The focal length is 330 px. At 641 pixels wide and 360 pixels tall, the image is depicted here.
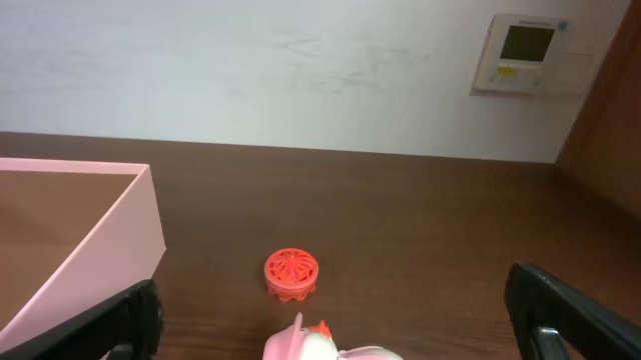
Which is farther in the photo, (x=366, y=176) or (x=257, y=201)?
(x=366, y=176)

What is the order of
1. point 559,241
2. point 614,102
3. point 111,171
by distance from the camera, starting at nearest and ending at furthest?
1. point 111,171
2. point 559,241
3. point 614,102

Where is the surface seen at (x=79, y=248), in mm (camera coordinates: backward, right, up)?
(-206, -153, -45)

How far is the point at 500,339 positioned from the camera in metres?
0.29

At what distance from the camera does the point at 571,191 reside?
55.6cm

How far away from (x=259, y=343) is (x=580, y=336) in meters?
0.25

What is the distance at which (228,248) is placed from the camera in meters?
0.36

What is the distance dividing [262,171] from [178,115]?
19.9cm

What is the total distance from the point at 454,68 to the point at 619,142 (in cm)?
30.6

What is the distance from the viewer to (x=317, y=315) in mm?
294

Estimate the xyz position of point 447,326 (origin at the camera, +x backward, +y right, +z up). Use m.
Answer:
(-0.295, 0.118, -0.135)

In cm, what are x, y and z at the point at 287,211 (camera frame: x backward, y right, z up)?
(-43.3, -3.9, -4.4)

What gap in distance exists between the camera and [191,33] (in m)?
0.52

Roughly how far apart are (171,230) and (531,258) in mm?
431

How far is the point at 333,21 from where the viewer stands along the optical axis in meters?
0.52

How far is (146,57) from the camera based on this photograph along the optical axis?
1.756 ft

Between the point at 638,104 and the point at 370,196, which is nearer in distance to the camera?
the point at 370,196

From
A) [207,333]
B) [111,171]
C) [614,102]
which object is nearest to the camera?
[207,333]

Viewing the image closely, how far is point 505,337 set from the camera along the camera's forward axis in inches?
11.38

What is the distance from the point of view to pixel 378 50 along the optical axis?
0.55 meters

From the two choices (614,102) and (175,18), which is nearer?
(175,18)

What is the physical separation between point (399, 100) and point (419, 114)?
0.160ft

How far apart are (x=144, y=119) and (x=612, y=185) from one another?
0.83 metres
